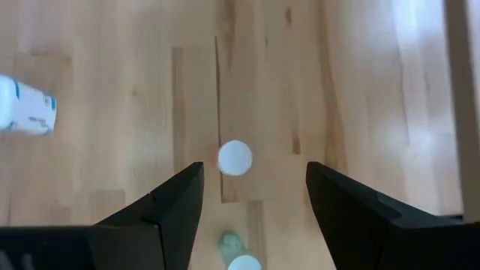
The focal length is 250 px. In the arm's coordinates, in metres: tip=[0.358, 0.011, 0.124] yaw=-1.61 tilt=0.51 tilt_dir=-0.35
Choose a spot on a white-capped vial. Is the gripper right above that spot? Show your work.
White-capped vial: pixel (235, 158)
Spot straight below the gripper: (236, 172)
Error right in the picture ≈ 0.000 m
Error up in the picture ≈ 0.010 m
Picture right, in the arm's axes = (cos(yaw), sin(yaw)) = (cos(-1.61), sin(-1.61)) = (-0.039, -0.999)
Picture up, in the arm's axes = (-sin(yaw), cos(yaw)) = (0.999, -0.039)
Move = error right · picture right + error up · picture up = 0.000 · (-0.039, -0.999) + 0.010 · (0.999, -0.039) = (0.010, 0.000) m
Target = tip + move = (0.358, 0.011) + (0.010, 0.000) = (0.368, 0.011) m
Distance to move = √(0.010² + 0.000²) = 0.010 m
Lined up (within 0.02 m)? 0.010 < 0.02, so yes
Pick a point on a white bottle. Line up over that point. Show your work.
White bottle: pixel (27, 107)
Spot straight below the gripper: (236, 172)
Error right in the picture ≈ -0.150 m
Error up in the picture ≈ 0.045 m
Picture right, in the arm's axes = (cos(yaw), sin(yaw)) = (cos(-1.61), sin(-1.61)) = (-0.039, -0.999)
Picture up, in the arm's axes = (-sin(yaw), cos(yaw)) = (0.999, -0.039)
Move = error right · picture right + error up · picture up = -0.150 · (-0.039, -0.999) + 0.045 · (0.999, -0.039) = (0.051, 0.148) m
Target = tip + move = (0.358, 0.011) + (0.051, 0.148) = (0.409, 0.159) m
Distance to move = √(0.051² + 0.148²) = 0.157 m
Lined up before the move (within 0.02 m)? 0.157 ≥ 0.02, so no
